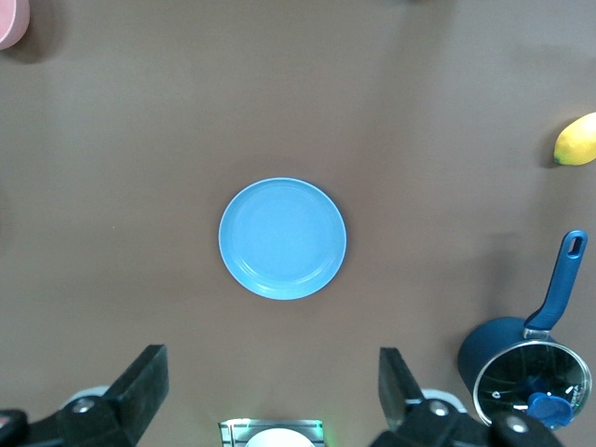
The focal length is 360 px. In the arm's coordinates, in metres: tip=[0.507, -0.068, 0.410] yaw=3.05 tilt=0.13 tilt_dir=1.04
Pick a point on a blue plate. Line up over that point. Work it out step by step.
Blue plate: at (282, 228)
Spot straight below the gripper: (305, 202)
Gap right in the image ≈ -0.035 m
Gap up in the image ≈ -0.041 m
Image right, in the arm's axes = (cos(yaw), sin(yaw)) = (cos(3.05), sin(3.05)) = (-0.996, 0.091)
Image up, in the arm's axes = (-sin(yaw), cos(yaw)) = (-0.091, -0.996)
Move = gap right * image right + gap up * image up = -0.035 * (-0.996, 0.091) + (-0.041) * (-0.091, -0.996) = (0.039, 0.038) m
Target = tip + move = (0.507, -0.068) + (0.039, 0.038) = (0.546, -0.030) m
Length of the move = sqrt(0.039^2 + 0.038^2) = 0.054 m
Already lined up (within 0.02 m)? 0.054 >= 0.02, so no
